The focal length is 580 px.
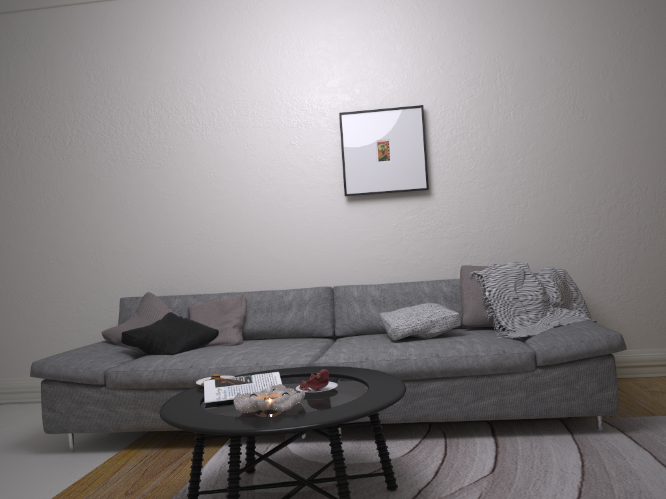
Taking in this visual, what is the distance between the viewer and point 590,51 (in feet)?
12.6

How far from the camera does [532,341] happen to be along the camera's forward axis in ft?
9.75

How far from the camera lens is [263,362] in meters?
2.97

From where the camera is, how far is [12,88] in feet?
14.1

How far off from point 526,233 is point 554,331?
1.01 meters

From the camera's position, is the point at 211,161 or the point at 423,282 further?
the point at 211,161

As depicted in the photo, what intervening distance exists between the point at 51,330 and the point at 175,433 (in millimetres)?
1658

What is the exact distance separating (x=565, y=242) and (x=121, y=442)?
9.88ft

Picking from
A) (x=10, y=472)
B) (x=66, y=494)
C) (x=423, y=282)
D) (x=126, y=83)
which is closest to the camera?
(x=66, y=494)

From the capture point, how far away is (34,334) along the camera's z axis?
4.30 metres

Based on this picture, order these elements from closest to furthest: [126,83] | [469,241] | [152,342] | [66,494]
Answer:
[66,494] → [152,342] → [469,241] → [126,83]

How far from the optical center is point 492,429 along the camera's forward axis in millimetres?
2944

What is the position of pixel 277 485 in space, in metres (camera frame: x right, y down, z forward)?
(-0.31, 0.92, 2.25)

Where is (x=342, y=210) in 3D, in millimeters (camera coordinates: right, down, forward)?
(-95, -275, 4032)

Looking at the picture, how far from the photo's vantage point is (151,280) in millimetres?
4196

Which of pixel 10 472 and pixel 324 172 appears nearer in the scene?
pixel 10 472

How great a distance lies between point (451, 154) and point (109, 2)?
2722 mm

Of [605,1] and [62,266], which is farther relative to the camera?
[62,266]

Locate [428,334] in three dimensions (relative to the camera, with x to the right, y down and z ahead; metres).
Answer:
(0.40, 0.46, 3.17)

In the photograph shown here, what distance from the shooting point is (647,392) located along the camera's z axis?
3.45 m

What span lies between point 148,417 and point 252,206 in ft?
5.42

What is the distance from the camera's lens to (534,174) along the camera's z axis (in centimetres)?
388

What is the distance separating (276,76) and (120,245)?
1674 millimetres
